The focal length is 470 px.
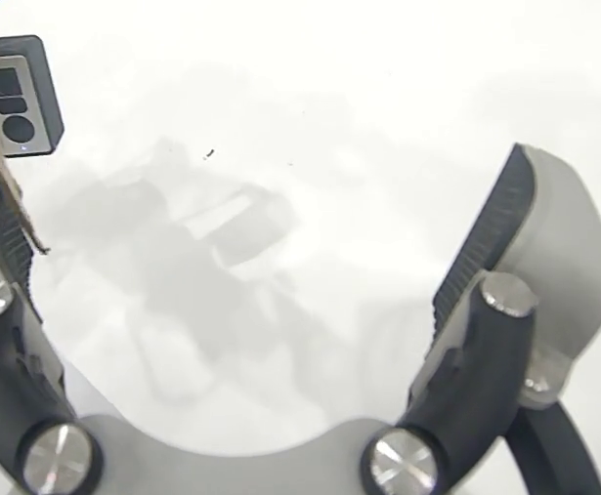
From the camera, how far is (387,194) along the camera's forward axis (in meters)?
0.356

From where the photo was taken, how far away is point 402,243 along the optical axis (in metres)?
0.345

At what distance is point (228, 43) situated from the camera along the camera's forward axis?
43.4cm

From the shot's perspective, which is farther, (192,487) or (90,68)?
(90,68)

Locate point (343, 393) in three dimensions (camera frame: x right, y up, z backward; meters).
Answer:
(0.029, -0.090, -0.331)

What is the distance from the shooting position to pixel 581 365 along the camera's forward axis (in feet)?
0.994

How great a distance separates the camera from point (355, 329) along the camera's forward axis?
1.112ft

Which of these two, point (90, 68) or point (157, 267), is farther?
point (90, 68)

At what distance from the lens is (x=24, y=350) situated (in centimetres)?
8.4

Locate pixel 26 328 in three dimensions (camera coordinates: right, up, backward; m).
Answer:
(-0.051, -0.016, -0.087)

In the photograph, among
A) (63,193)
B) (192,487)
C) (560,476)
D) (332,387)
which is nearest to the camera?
(192,487)

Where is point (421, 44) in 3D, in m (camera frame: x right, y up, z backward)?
(0.105, 0.167, -0.379)

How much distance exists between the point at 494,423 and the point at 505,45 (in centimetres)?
36.7

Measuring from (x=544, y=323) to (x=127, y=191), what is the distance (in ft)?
1.273

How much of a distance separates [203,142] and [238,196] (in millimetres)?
67

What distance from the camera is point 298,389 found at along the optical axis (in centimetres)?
33.9

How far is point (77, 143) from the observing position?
0.452 meters

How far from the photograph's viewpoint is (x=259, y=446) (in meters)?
0.336

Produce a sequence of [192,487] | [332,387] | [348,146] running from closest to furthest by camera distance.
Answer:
1. [192,487]
2. [332,387]
3. [348,146]

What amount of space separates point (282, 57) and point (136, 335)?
0.273 metres

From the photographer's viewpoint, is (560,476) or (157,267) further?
(157,267)

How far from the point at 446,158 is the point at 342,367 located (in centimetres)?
16.2

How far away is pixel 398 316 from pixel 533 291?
25.1 cm
